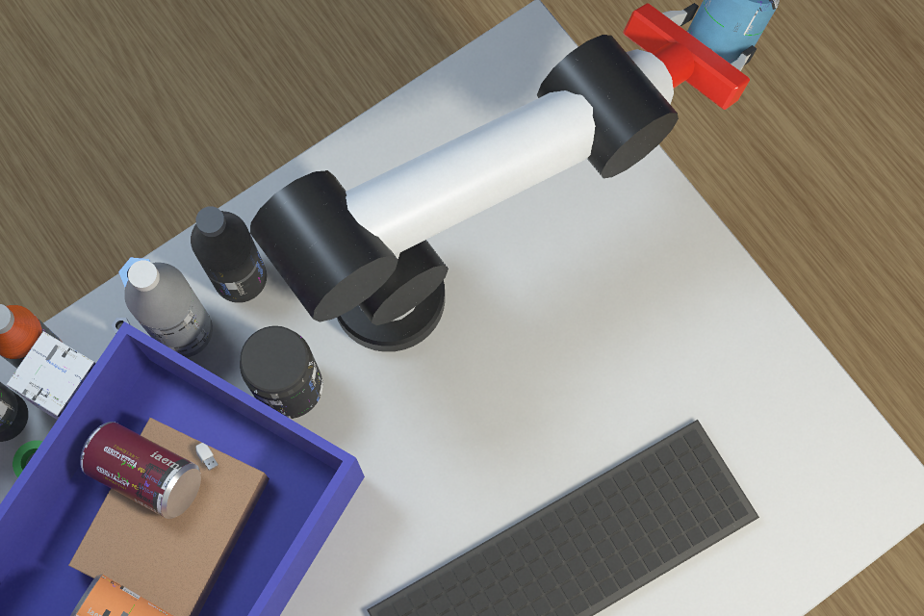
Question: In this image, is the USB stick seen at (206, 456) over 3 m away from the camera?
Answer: No

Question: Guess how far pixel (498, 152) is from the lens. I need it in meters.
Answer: 1.42 m, roughly.

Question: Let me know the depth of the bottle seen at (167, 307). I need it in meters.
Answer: It's 1.52 m away.

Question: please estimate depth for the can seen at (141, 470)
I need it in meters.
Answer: The camera is 1.53 m from the can seen at (141, 470).

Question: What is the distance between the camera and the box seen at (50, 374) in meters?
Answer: Maybe 1.55 m.

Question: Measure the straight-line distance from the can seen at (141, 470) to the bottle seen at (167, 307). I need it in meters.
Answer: About 0.18 m apart.

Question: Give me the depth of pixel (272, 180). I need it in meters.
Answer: Somewhere near 1.74 m.

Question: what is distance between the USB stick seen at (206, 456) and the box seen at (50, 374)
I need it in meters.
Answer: Straight line: 0.19 m.

